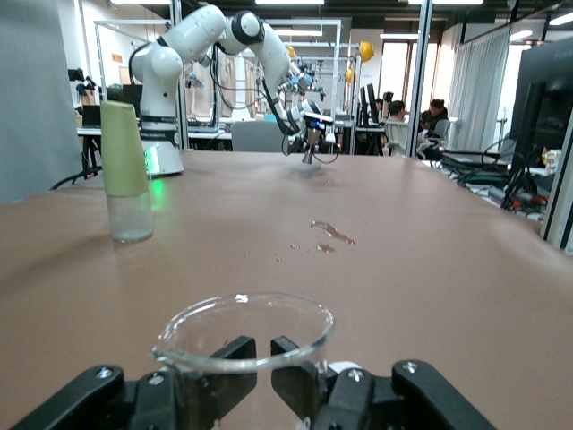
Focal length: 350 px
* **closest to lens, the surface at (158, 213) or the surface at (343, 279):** surface at (343, 279)
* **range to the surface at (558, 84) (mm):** 1008
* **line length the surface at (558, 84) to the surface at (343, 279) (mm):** 995
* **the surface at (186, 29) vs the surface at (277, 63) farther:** surface at (277, 63)
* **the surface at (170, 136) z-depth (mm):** 1127
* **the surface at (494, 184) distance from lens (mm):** 1186
